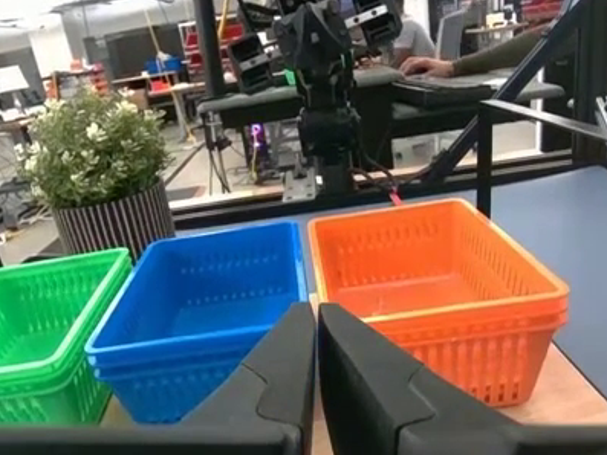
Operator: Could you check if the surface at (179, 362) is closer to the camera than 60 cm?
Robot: yep
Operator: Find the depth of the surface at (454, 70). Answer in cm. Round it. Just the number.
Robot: 105
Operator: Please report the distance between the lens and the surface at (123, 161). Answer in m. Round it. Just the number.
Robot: 0.52
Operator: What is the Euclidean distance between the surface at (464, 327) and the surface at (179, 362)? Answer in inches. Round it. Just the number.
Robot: 6
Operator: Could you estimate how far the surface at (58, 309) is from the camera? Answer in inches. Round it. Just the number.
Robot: 20
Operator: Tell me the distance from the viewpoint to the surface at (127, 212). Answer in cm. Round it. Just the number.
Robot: 54
